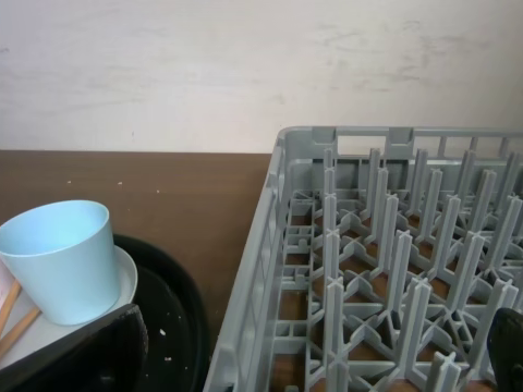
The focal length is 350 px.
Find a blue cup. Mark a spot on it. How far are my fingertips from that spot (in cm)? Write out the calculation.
Where the fingertips would meet: pixel (311, 324), depth ~ 9.5 cm
Blue cup: pixel (67, 233), depth ~ 30.4 cm
Forward = object depth - fingertip depth = 30.4 - 9.5 = 20.9 cm
Right of the fingertips ~ -21.2 cm
Down from the fingertips ~ -0.1 cm
Total distance = sqrt(forward**2 + right**2 + down**2) = sqrt(20.9**2 + (-21.2)**2 + (-0.1)**2) = 29.8 cm
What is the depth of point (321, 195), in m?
0.457
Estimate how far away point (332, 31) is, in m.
0.532
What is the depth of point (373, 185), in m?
0.423
